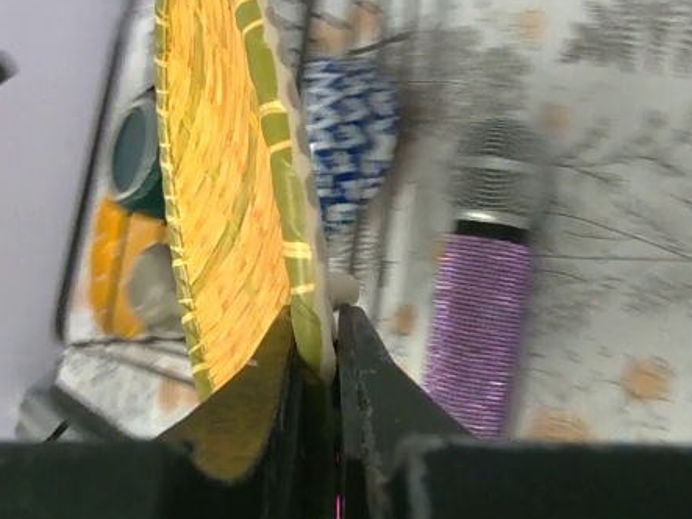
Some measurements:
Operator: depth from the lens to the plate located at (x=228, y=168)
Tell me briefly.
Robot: Roughly 20.7cm from the viewpoint.
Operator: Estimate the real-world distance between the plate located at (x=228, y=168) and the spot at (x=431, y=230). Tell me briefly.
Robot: Looks like 19.6cm.
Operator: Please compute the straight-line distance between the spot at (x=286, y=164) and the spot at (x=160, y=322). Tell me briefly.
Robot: About 37.5cm apart.
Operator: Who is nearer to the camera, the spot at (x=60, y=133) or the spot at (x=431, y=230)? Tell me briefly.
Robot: It looks like the spot at (x=431, y=230) is nearer.
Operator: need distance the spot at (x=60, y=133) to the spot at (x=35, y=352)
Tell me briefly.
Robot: Around 27.7cm, point to point.
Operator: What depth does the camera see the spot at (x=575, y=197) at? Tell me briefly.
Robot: I'd estimate 32.1cm.
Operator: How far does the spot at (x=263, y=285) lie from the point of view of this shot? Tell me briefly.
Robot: Depth: 19.1cm.
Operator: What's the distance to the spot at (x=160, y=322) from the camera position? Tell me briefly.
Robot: 46.1cm, roughly.
